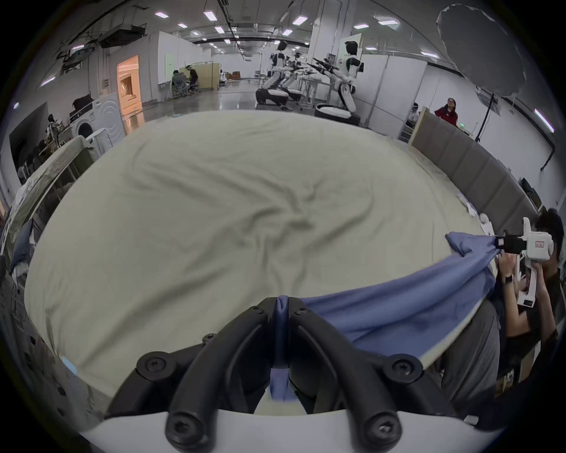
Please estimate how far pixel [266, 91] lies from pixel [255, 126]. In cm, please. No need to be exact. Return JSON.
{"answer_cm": 329}
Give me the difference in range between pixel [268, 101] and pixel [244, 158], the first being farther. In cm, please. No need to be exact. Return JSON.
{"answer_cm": 255}
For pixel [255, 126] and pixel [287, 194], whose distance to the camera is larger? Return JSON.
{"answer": "pixel [255, 126]"}
